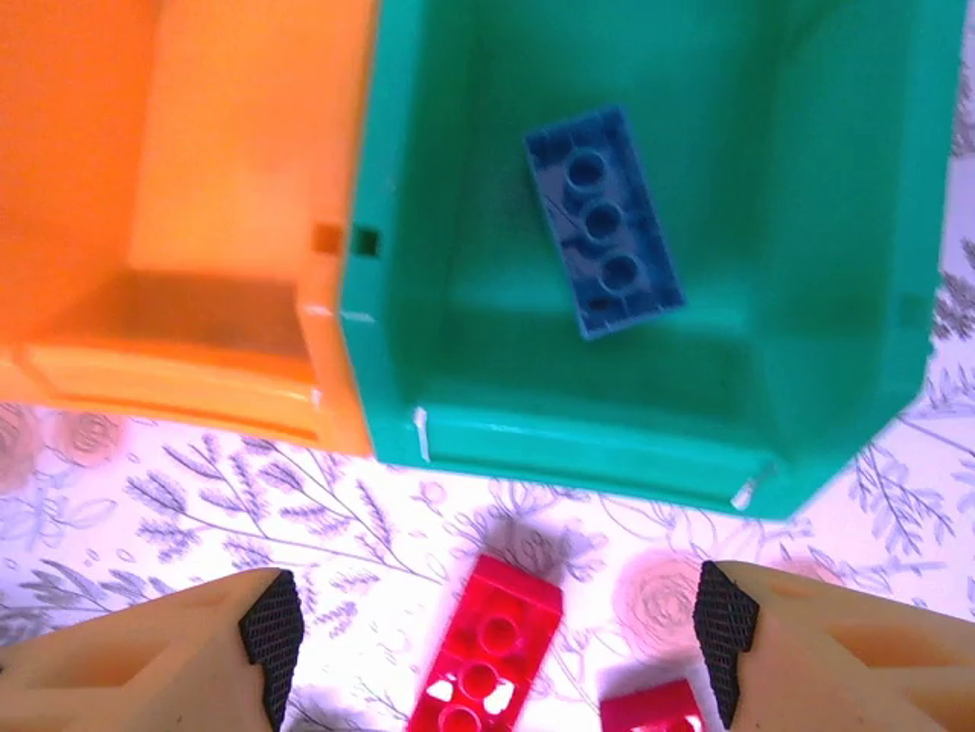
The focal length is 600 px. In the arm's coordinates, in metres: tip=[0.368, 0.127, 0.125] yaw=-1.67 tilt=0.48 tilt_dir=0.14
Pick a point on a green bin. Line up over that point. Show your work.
Green bin: at (610, 435)
Where the gripper would land: (534, 479)
Error right in the picture: about 0.022 m
Error up in the picture: about 0.019 m
Picture right, in the arm's axes = (cos(yaw), sin(yaw)) = (cos(-1.67), sin(-1.67)) = (-0.099, -0.995)
Picture up, in the arm's axes = (-sin(yaw), cos(yaw)) = (0.995, -0.099)
Move = error right * picture right + error up * picture up = 0.022 * (-0.099, -0.995) + 0.019 * (0.995, -0.099) = (0.017, -0.024) m
Goal = tip + move = (0.368, 0.127) + (0.017, -0.024) = (0.385, 0.103) m
Length of the move = sqrt(0.017^2 + (-0.024)^2) = 0.029 m
Lined up before the move (within 0.02 m)? 0.029 >= 0.02, so no
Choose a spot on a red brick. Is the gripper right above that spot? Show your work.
Red brick: at (491, 658)
Where the gripper would land: (534, 479)
Error right in the picture: about -0.014 m
Error up in the picture: about -0.053 m
Picture right, in the arm's axes = (cos(yaw), sin(yaw)) = (cos(-1.67), sin(-1.67)) = (-0.099, -0.995)
Picture up, in the arm's axes = (-sin(yaw), cos(yaw)) = (0.995, -0.099)
Move = error right * picture right + error up * picture up = -0.014 * (-0.099, -0.995) + (-0.053) * (0.995, -0.099) = (-0.051, 0.019) m
Goal = tip + move = (0.368, 0.127) + (-0.051, 0.019) = (0.317, 0.146) m
Length of the move = sqrt((-0.051)^2 + 0.019^2) = 0.054 m
Lined up (within 0.02 m)? 0.054 >= 0.02, so no
